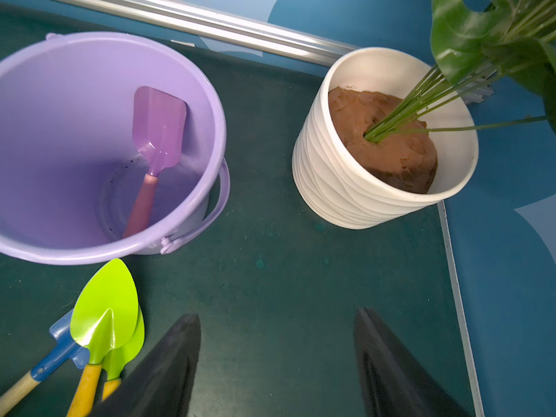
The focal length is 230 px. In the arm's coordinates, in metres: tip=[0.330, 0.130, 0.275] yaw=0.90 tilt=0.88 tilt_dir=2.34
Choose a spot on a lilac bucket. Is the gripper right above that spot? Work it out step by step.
Lilac bucket: at (23, 145)
Where the gripper would land: (241, 313)
Error right in the picture ≈ -0.231 m
Error up in the picture ≈ 0.143 m
Picture right, in the arm's axes = (cos(yaw), sin(yaw)) = (cos(0.90), sin(0.90)) = (0.622, 0.783)
Picture up, in the arm's axes = (-sin(yaw), cos(yaw)) = (-0.783, 0.622)
Move = error right × picture right + error up × picture up = -0.231 × (0.622, 0.783) + 0.143 × (-0.783, 0.622) = (-0.256, -0.092) m
Target = tip + move = (0.330, 0.130) + (-0.256, -0.092) = (0.074, 0.038) m
Length of the move = √((-0.256)² + (-0.092)²) = 0.272 m
Lined up (within 0.02 m)? 0.272 ≥ 0.02, so no
